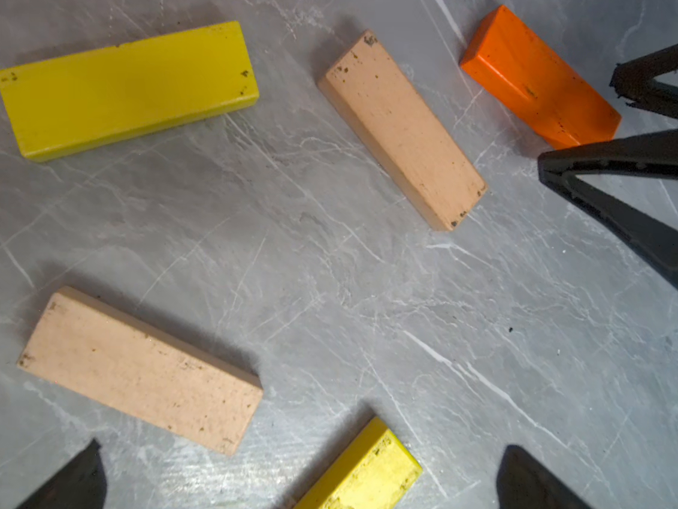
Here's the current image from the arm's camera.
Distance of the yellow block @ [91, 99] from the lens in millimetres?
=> The photo places the yellow block @ [91, 99] at a depth of 149 mm.
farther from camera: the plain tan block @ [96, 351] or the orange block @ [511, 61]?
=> Depth comparison of the plain tan block @ [96, 351] and the orange block @ [511, 61]: the farther is the orange block.
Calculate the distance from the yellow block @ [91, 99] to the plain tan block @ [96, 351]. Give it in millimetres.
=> The distance of the yellow block @ [91, 99] from the plain tan block @ [96, 351] is about 89 mm.
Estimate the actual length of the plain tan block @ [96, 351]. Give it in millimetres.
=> The maximum extent of the plain tan block @ [96, 351] is roughly 89 mm.
